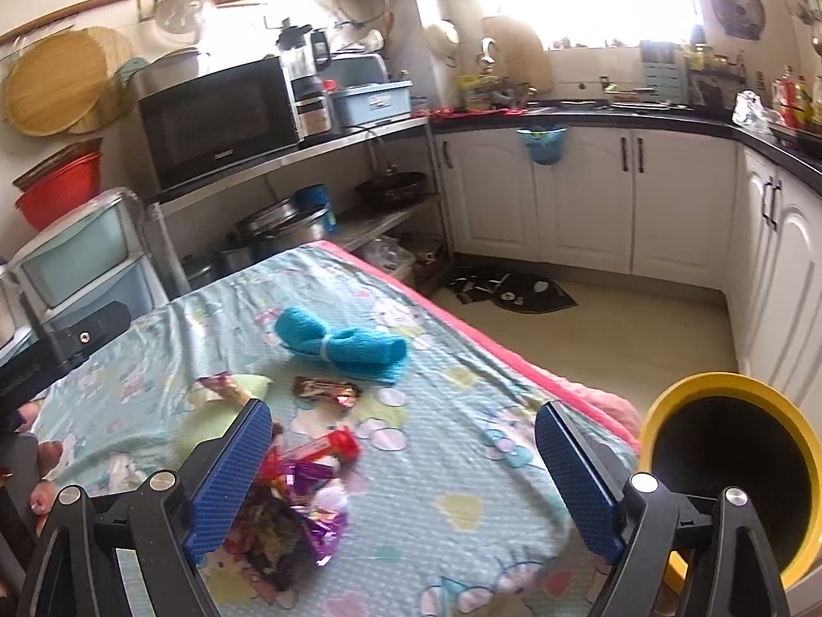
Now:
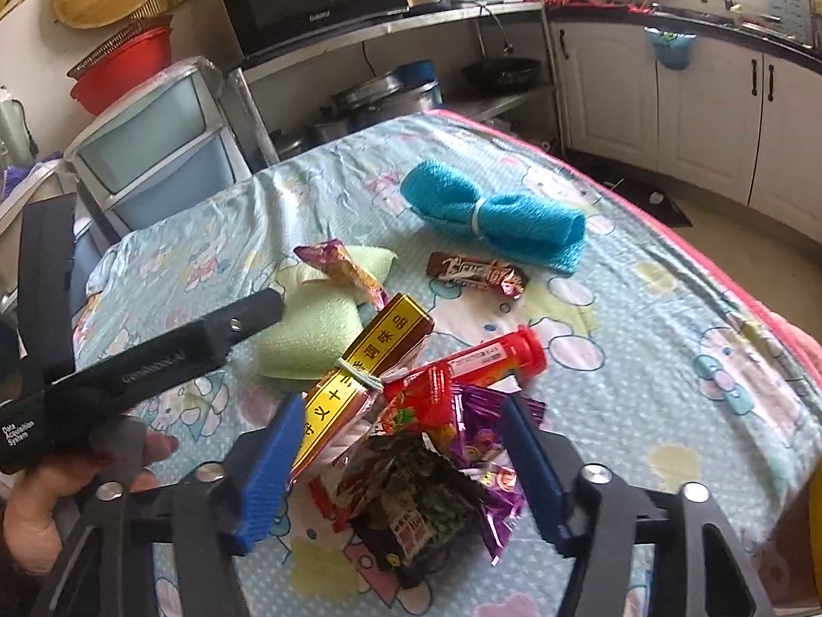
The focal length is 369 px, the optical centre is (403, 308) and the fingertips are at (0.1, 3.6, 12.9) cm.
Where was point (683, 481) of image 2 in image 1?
[465, 517]
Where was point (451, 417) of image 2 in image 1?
[278, 475]
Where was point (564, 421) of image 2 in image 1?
[376, 484]
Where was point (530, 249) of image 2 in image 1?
[364, 369]
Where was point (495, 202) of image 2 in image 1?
[337, 337]
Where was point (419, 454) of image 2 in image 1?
[271, 501]
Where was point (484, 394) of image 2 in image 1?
[313, 467]
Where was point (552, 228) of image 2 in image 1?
[375, 353]
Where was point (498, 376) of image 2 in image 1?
[326, 456]
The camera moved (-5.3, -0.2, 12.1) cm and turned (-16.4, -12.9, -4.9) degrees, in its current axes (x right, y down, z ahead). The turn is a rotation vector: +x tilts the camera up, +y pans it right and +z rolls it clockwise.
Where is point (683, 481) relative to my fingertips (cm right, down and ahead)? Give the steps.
In image 1: (465, 517)
Lens distortion: too large to triangulate
Depth by eye ≈ 13.3 cm
Right of the camera ≈ 14.5 cm
Down from the camera ≈ 9.0 cm
From the fingertips = (right, down, depth) − fingertips = (14.5, 9.0, 13.3) − (0.1, 3.6, 12.9) = (14.4, 5.4, 0.4) cm
Between the fingers? no
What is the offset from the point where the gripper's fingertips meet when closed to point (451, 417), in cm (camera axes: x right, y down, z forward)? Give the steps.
In image 1: (278, 475)
Lens distortion: too large to triangulate
Depth by eye ≈ 12.6 cm
Right of the camera = (x − centre x) × depth ÷ focal length = (451 − 403) × 12.6 ÷ 369 = 1.6 cm
Down from the camera = (y − centre y) × depth ÷ focal length = (417 − 308) × 12.6 ÷ 369 = 3.7 cm
From the fingertips = (right, down, depth) − fingertips = (1.6, 3.7, 12.6) − (0.1, 3.6, 12.9) = (1.5, 0.1, -0.3) cm
Between the fingers? yes
